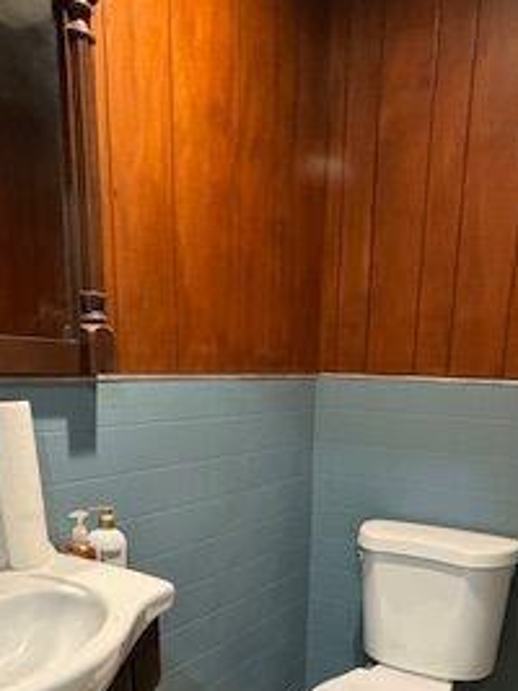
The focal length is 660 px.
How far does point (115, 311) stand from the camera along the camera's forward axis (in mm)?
1453

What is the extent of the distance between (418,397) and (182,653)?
0.97 meters

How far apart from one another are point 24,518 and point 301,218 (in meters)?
1.22

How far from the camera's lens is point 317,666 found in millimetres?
1996

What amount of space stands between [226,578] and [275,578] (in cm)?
25

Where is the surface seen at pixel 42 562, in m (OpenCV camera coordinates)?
(-0.38, 0.39, 1.13)

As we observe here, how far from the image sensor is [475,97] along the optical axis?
6.18 ft

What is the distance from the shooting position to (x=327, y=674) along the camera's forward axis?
1.97 m

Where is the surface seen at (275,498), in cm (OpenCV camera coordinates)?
(5, 46, 188)

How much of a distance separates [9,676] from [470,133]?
167cm

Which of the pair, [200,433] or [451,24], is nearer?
[200,433]

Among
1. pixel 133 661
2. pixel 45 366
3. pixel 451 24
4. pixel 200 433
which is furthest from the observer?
pixel 451 24

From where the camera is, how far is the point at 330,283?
2086 mm

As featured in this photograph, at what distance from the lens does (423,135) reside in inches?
76.9

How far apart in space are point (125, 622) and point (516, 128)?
155cm

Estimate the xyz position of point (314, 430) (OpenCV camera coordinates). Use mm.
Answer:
(177, 285, 2056)

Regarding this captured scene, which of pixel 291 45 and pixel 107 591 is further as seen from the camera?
pixel 291 45

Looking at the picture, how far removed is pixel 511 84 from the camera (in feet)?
6.02

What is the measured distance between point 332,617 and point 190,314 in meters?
1.07

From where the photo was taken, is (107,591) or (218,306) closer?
(107,591)

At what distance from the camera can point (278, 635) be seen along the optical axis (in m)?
1.88

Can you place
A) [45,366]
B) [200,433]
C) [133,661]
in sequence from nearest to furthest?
1. [133,661]
2. [45,366]
3. [200,433]

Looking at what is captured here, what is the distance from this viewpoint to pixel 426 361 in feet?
6.22
